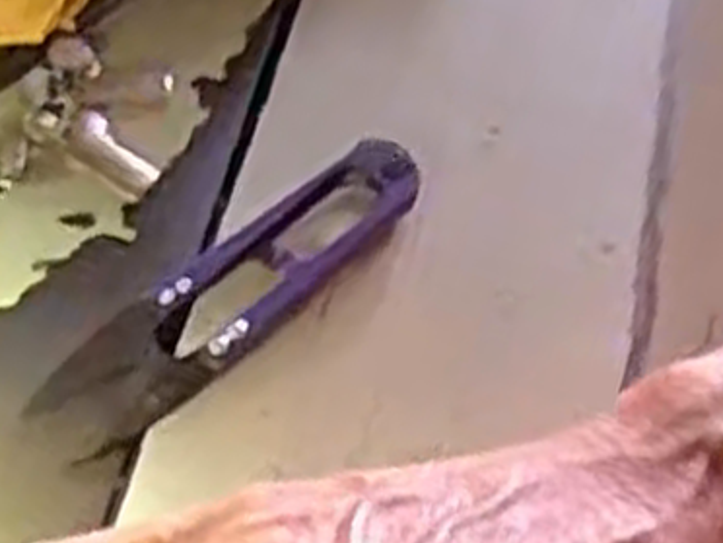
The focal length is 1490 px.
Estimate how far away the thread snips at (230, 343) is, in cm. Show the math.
Edge pixels: (51, 411), (387, 139)
Real size ≈ 9.2 cm
Size in the image = √((387 - 51)² + (411 - 139)²) = 432 px
Distance from the camera = focal length · real size / size in the image = 1490 · 9.2 / 432 = 31.7 cm
